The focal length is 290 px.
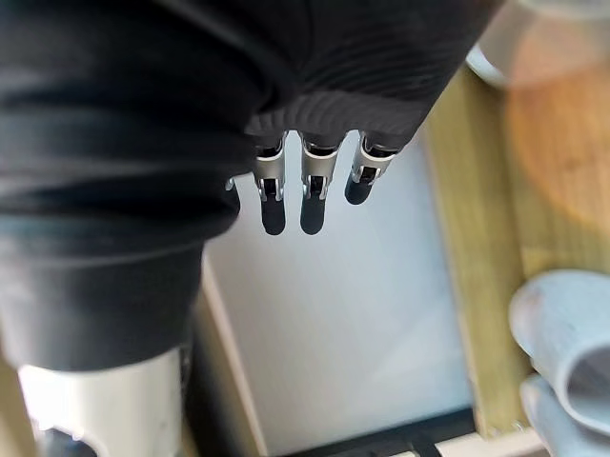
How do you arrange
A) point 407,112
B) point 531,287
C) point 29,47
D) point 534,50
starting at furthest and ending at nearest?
point 531,287
point 534,50
point 407,112
point 29,47

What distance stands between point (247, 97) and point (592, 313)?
272mm

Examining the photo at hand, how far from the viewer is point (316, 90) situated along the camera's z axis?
2.47 inches

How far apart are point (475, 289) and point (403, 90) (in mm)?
297

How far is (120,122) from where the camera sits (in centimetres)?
3.9

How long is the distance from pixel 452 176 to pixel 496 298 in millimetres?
137

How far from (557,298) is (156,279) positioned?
0.968ft

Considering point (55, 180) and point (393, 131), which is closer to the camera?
point (55, 180)

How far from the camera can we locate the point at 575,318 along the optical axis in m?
0.206

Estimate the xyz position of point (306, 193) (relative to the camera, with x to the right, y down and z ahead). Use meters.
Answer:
(0.005, -0.024, 0.147)

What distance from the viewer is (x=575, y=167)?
0.211 meters

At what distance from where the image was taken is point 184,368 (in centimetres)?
6.1

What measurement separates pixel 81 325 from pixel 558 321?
11.51 inches

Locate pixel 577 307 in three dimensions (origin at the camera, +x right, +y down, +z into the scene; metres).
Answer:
(0.207, 0.050, 0.210)

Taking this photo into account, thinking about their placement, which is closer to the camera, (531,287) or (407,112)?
(407,112)

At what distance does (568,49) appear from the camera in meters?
0.172

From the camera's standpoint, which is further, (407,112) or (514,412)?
(514,412)

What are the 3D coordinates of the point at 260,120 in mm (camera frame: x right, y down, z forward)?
(-9, -29, 69)

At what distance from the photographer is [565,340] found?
20.4 centimetres

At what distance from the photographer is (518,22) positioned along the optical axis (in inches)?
6.87

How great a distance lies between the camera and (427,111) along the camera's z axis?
0.251ft

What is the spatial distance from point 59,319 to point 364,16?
0.068 meters

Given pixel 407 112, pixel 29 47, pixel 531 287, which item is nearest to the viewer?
pixel 29 47
